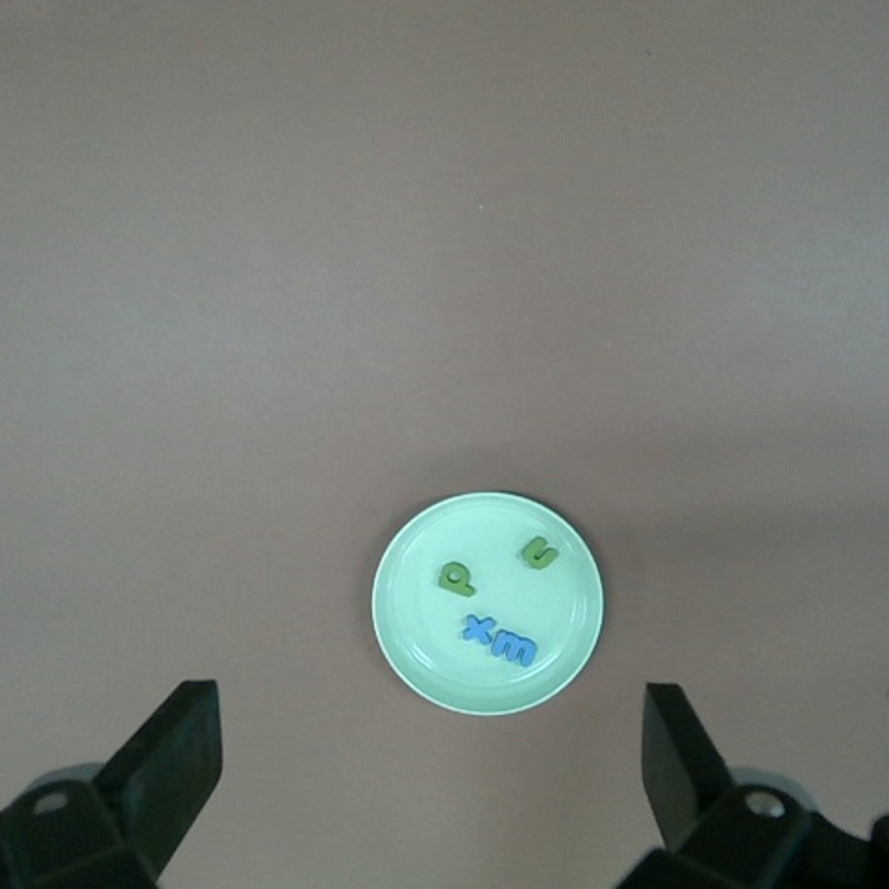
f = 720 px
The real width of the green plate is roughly 19.9 cm.
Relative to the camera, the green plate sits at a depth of 64.0 cm.
